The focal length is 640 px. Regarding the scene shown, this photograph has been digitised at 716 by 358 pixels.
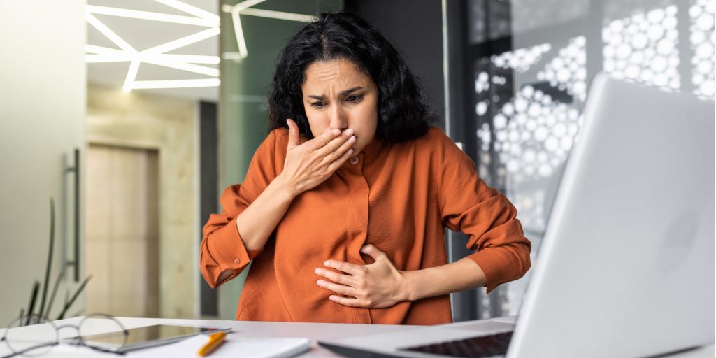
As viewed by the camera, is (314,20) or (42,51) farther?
(42,51)

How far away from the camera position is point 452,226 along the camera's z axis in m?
1.32

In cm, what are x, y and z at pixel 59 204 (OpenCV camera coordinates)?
(-157, 13, 335)

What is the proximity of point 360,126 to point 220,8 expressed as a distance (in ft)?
9.22

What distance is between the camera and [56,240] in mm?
3340

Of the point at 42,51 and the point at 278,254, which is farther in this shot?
the point at 42,51

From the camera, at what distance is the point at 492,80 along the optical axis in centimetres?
334

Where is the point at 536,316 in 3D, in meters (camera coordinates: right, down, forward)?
(0.14, 0.11, 0.49)

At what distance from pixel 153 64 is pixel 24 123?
131 inches

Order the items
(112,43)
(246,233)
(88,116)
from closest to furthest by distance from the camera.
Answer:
(246,233) → (112,43) → (88,116)

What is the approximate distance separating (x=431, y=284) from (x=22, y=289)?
272 cm

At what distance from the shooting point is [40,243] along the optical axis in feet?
10.7

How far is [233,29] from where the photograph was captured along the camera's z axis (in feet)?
12.2

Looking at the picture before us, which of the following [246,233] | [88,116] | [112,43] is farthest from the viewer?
[88,116]

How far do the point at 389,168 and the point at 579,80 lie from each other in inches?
80.5

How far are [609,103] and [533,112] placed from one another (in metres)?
2.79

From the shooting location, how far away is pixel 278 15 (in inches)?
147

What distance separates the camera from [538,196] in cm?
314

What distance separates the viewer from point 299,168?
116cm

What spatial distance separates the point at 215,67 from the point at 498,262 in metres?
5.79

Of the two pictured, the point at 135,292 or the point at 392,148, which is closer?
the point at 392,148

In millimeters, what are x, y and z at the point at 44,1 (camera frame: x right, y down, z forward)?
(-1675, -951, 3402)

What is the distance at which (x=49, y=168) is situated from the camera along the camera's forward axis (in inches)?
131
